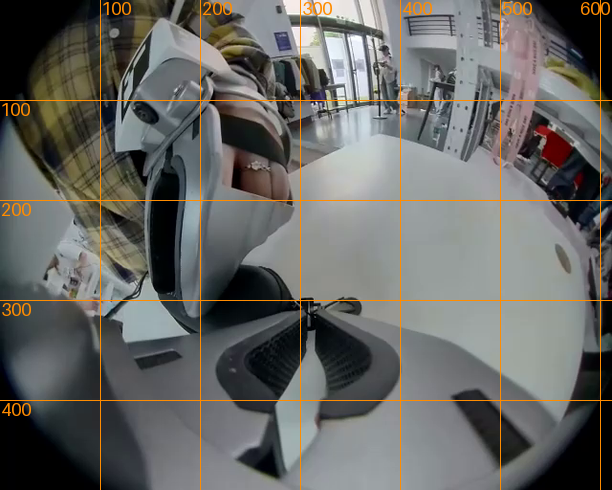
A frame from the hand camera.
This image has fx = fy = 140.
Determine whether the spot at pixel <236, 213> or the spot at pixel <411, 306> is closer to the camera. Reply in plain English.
Pretty sure it's the spot at pixel <236, 213>.
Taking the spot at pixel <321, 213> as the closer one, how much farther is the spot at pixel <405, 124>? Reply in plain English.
Roughly 150.4 centimetres.
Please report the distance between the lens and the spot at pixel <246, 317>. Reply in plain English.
The spot at pixel <246, 317> sits about 10.1 centimetres away.
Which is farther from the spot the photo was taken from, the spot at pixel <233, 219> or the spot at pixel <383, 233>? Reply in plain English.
It's the spot at pixel <383, 233>.
